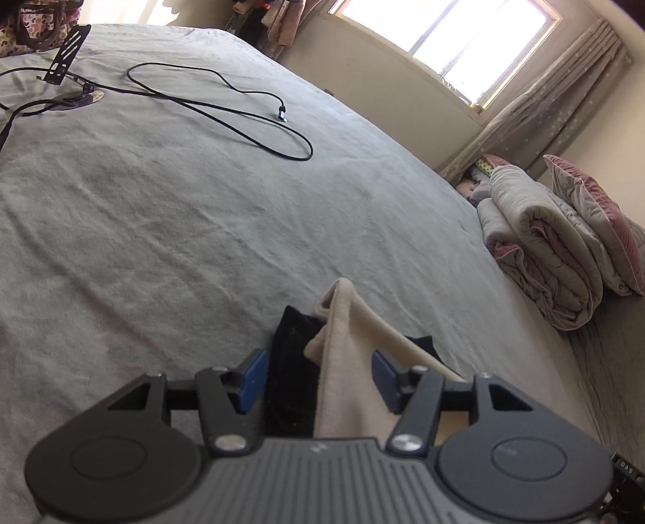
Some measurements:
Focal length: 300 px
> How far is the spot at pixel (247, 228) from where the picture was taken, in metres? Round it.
About 0.25 metres.
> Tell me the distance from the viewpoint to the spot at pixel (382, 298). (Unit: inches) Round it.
About 12 inches.
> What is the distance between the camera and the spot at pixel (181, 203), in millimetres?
About 223 millimetres.
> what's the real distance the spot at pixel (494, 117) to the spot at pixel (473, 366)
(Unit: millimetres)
About 2035 millimetres.
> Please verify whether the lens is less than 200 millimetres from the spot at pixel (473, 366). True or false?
False.
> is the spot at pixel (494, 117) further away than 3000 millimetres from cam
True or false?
False.
